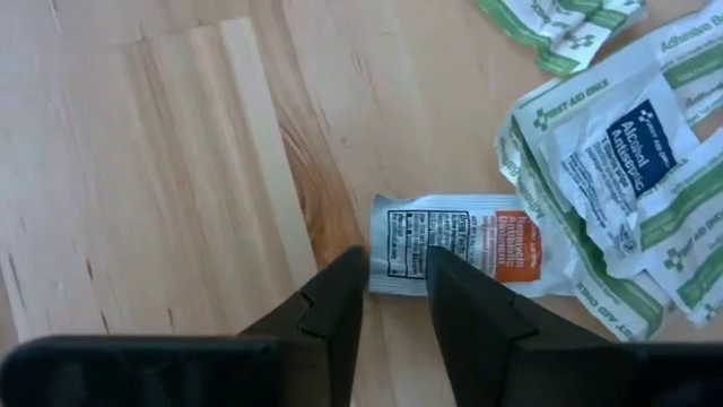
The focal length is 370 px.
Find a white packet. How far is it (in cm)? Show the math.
Pixel: (478, 225)
Edges: (372, 244), (544, 246)
Apparent span = √((544 - 372)² + (246 - 244)²) = 172 px
Physical span ≈ 4.2 cm
Distance from the camera = focal length × physical span / apparent span = 370 × 4.2 / 172 = 9.0 cm
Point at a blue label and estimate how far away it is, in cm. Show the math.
Pixel: (636, 135)
Edges: (625, 114), (658, 180)
Apparent span = √((658 - 625)² + (180 - 114)²) = 74 px
Physical span ≈ 1.7 cm
Distance from the camera = focal length × physical span / apparent span = 370 × 1.7 / 74 = 8.5 cm
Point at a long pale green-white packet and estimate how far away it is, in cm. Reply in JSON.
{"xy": [628, 303], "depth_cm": 8.8}
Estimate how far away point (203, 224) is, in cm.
8.7
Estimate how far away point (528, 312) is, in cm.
6.7
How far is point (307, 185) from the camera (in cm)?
8.5
